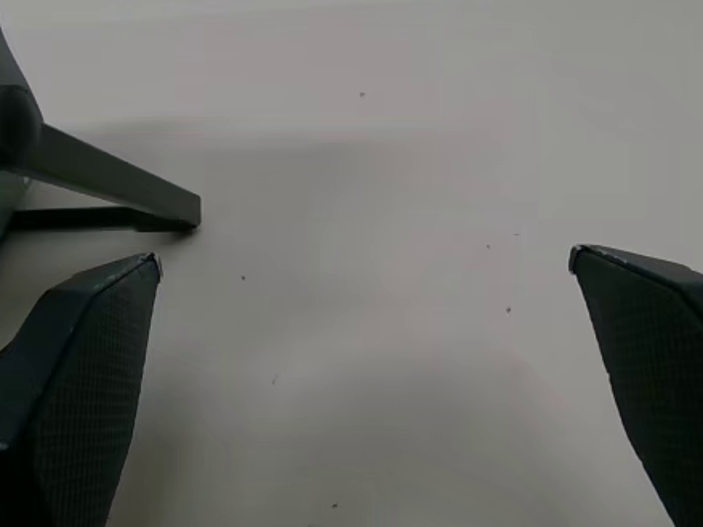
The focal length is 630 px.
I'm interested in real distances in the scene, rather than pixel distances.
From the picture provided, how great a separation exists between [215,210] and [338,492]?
11.9cm

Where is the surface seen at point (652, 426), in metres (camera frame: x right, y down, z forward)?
(0.039, 0.021, 0.087)

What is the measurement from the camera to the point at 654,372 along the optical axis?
0.09 meters

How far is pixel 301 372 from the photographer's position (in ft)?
0.56

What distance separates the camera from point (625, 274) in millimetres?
91

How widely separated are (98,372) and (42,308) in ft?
0.03

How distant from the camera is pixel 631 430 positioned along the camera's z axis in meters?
0.09

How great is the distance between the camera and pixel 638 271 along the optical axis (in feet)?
0.29

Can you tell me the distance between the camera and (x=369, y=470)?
0.15 metres

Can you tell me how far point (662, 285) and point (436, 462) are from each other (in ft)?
0.27

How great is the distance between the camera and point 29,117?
0.348 ft

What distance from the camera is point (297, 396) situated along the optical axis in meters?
0.17

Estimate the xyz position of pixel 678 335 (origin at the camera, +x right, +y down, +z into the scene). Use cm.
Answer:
(3.9, 0.8, 7.9)

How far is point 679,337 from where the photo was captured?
7.9 cm

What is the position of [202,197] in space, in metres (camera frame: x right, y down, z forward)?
(-0.057, -0.025, 0.237)
